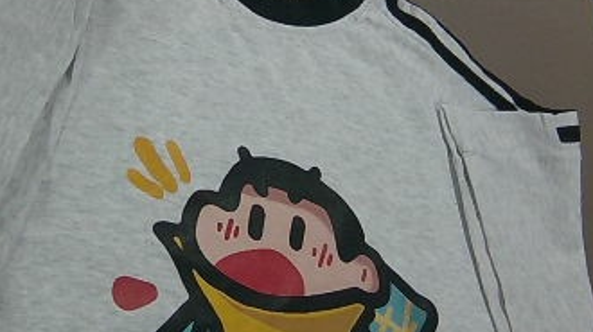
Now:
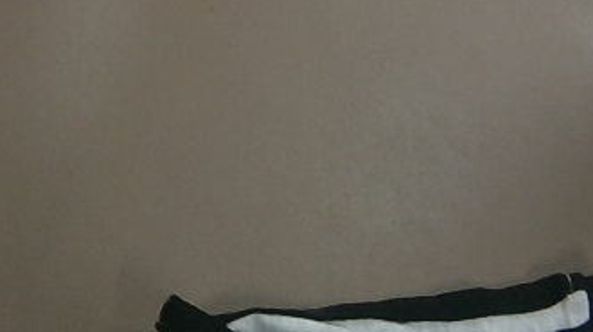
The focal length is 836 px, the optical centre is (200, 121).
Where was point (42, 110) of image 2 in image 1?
out of view
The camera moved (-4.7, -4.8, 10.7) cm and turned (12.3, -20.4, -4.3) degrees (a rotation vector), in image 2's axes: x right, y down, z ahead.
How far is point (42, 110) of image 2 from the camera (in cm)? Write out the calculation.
In image 1: out of view, so can't triangulate
Depth: about 29.9 cm
